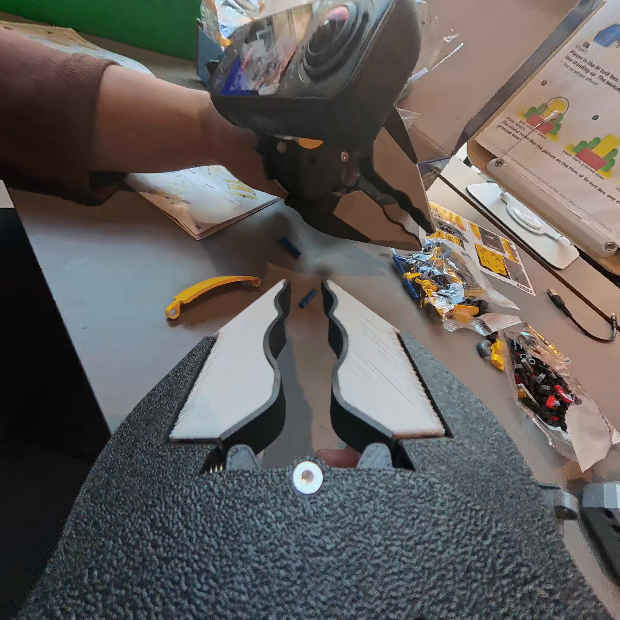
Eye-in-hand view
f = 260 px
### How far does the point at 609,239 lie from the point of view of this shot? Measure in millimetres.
359 mm.

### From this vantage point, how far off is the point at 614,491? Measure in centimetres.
18.6 cm.

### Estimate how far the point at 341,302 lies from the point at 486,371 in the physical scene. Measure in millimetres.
216 mm.

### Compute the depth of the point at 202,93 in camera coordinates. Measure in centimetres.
19.2 cm.

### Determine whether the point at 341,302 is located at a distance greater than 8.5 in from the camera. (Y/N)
N.

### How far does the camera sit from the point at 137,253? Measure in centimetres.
19.4 cm.

